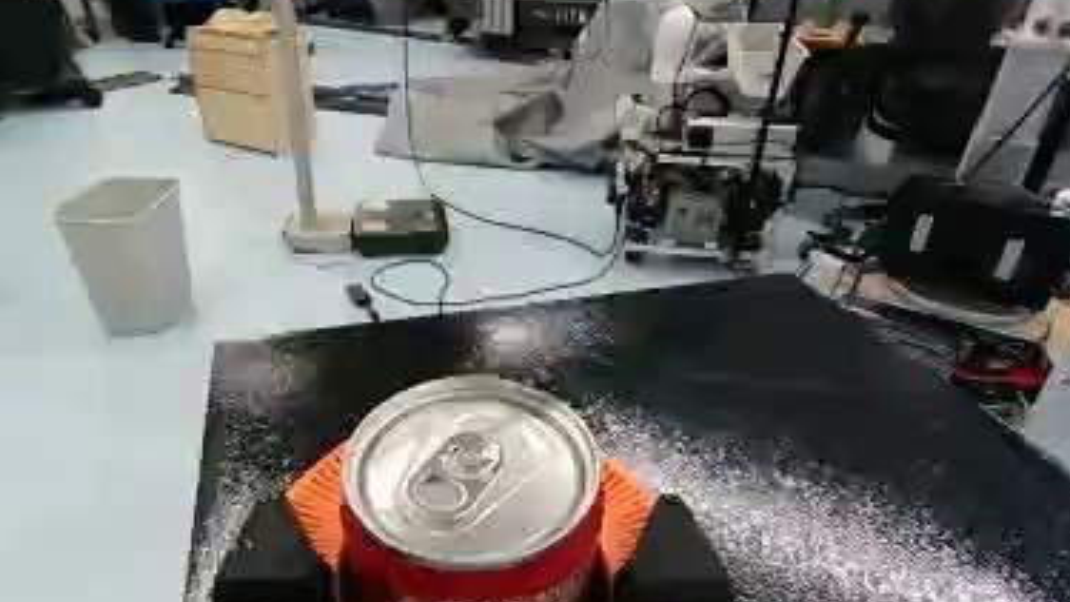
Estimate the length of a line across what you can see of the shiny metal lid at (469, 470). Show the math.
True span ≈ 5.6 cm
Endpoints: (343, 470), (597, 470)
Span in the image = 597 - 343 = 254 px
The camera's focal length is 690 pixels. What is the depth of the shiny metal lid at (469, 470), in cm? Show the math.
Distance from the camera = focal length × true span / span in the image = 690 × 5.6 / 254 = 15.2 cm
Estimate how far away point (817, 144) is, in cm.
301.7
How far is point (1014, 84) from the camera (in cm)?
149.9
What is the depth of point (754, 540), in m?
0.335
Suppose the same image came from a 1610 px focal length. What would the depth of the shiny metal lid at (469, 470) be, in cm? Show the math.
Distance from the camera = focal length × true span / span in the image = 1610 × 5.6 / 254 = 35.5 cm
